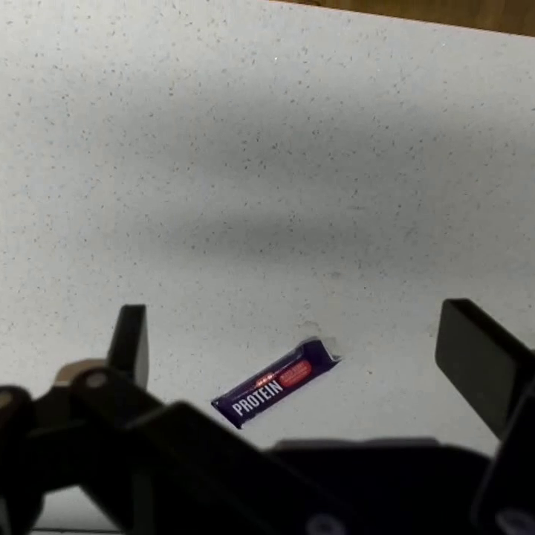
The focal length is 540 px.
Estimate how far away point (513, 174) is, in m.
0.49
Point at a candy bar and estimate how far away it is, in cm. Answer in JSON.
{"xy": [309, 361], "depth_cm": 55.9}
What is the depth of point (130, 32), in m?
0.42
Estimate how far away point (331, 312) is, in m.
0.55
